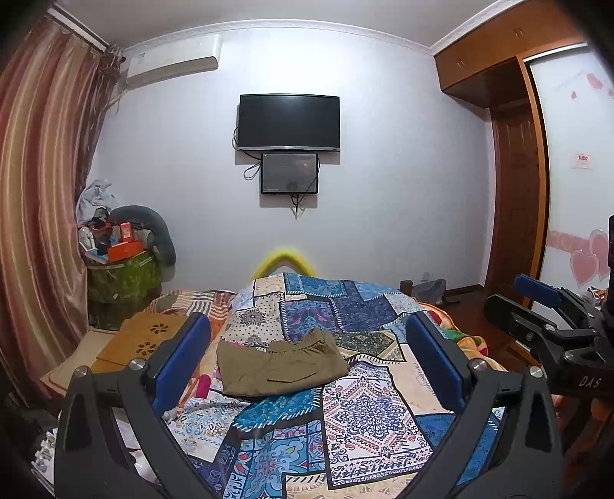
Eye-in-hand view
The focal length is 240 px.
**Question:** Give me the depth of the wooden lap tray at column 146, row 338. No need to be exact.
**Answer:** 0.6 metres

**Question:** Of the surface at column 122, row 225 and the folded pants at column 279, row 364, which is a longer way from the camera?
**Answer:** the surface at column 122, row 225

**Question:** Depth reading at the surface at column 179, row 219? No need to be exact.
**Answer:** 1.6 metres

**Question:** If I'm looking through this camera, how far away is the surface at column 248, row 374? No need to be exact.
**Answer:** 0.5 metres

